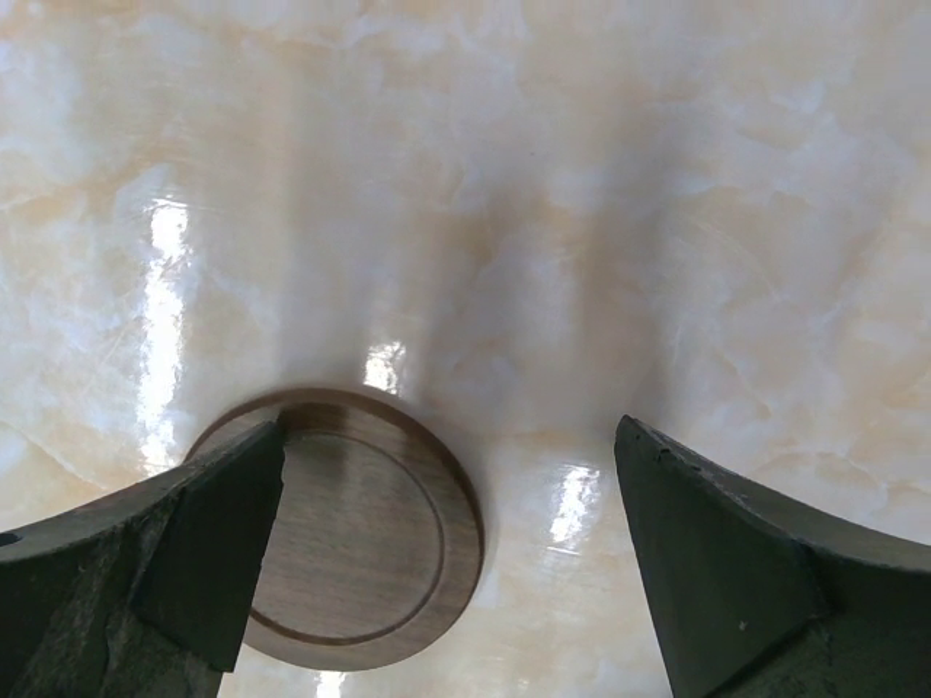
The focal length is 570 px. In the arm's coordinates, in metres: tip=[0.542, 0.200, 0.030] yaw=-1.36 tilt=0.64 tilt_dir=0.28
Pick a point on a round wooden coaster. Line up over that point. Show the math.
Round wooden coaster: at (373, 556)
Where the gripper would land: (452, 423)
Offset right in the picture ≈ -0.023 m
Offset up in the picture ≈ -0.040 m
Picture right, in the arm's axes = (cos(yaw), sin(yaw)) = (cos(-1.36), sin(-1.36)) = (0.209, -0.978)
Picture up, in the arm's axes = (-sin(yaw), cos(yaw)) = (0.978, 0.209)
Move = offset right × picture right + offset up × picture up = -0.023 × (0.209, -0.978) + (-0.040) × (0.978, 0.209) = (-0.044, 0.014) m
Goal = tip + move = (0.542, 0.200) + (-0.044, 0.014) = (0.498, 0.214) m
Length of the move = √((-0.044)² + 0.014²) = 0.046 m
Already lined up (within 0.02 m)? 0.046 ≥ 0.02, so no
